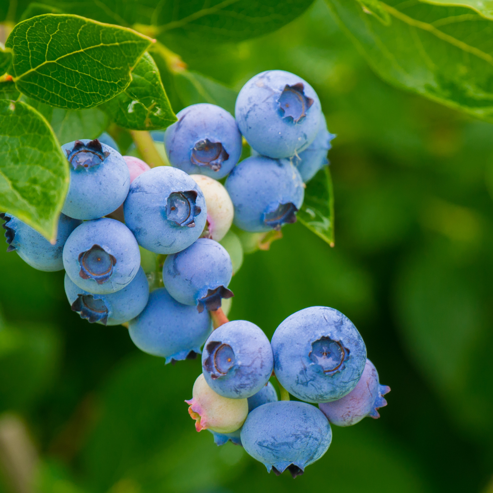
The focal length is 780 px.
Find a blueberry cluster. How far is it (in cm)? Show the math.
Pixel: (299, 371)
Opposite edges: (188, 408), (374, 367)
Apparent span = √((374 − 188)² + (408 − 367)²) = 190 px
Real span ≈ 3.2 cm
Distance = focal length × real span / apparent span = 780 × 3.2 / 190 = 13.1 cm
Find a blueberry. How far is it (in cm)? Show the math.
Pixel: (318, 355)
Opposite edges: (296, 312), (340, 397)
Apparent span = √((340 − 296)² + (397 − 312)²) = 96 px
Real span ≈ 1.6 cm
Distance = focal length × real span / apparent span = 780 × 1.6 / 96 = 13.0 cm
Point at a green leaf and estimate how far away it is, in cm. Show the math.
Pixel: (73, 59)
Opposite edges: (13, 58), (138, 60)
Apparent span = √((138 − 13)² + (60 − 58)²) = 125 px
Real span ≈ 2.1 cm
Distance = focal length × real span / apparent span = 780 × 2.1 / 125 = 13.1 cm
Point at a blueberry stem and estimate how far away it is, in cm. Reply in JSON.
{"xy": [147, 148], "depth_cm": 15.5}
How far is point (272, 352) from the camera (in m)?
0.132
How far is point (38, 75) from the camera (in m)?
0.134
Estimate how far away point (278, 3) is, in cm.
16.7
